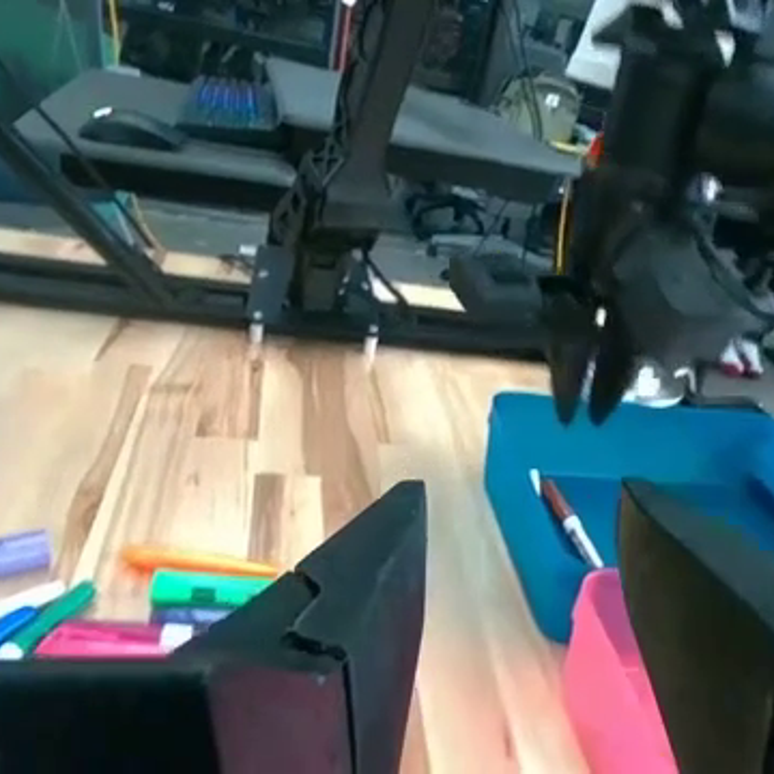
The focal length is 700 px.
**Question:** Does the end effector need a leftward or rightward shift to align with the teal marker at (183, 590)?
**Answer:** The teal marker at (183, 590)? left.

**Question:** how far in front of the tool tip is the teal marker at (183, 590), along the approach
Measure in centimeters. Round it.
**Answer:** The teal marker at (183, 590) is 20cm ahead.

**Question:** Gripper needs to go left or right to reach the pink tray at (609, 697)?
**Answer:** Right for the pink tray at (609, 697).

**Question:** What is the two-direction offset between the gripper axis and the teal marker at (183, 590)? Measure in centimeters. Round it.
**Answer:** Go 16cm left and 17cm down.

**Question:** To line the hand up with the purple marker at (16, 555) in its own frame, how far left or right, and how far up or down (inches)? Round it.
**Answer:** You'd move 9in left and 6in down.

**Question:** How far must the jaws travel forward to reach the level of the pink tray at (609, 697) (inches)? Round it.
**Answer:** Approximately 6in.

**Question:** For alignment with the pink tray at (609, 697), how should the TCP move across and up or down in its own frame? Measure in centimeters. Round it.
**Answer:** Move 5cm right and 18cm down.

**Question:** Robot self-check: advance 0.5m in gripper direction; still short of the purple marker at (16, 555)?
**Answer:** no

